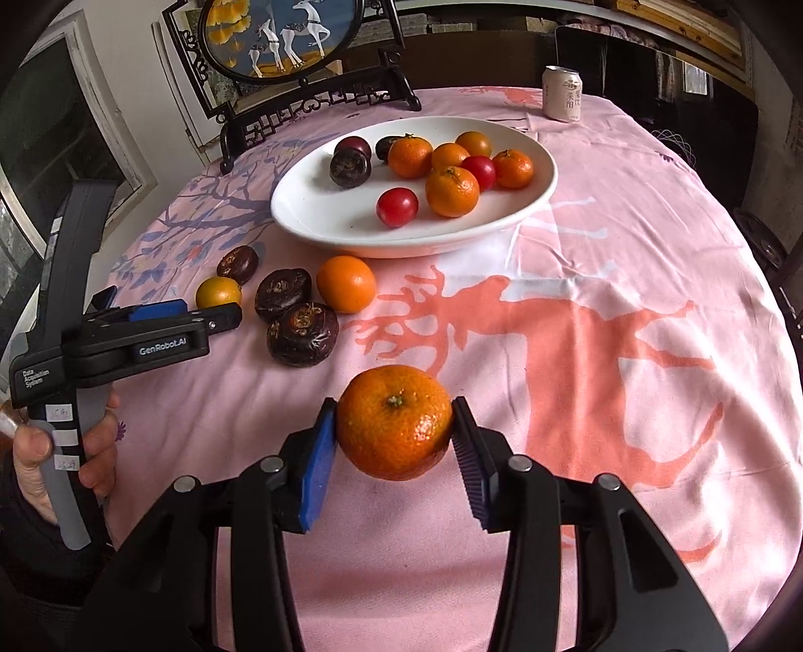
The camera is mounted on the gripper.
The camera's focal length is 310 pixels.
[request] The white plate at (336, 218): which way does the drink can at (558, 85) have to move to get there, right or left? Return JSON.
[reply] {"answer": "left"}
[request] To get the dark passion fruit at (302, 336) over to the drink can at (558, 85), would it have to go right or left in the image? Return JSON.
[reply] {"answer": "right"}
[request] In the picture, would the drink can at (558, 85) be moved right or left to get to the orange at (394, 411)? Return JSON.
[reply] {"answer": "left"}
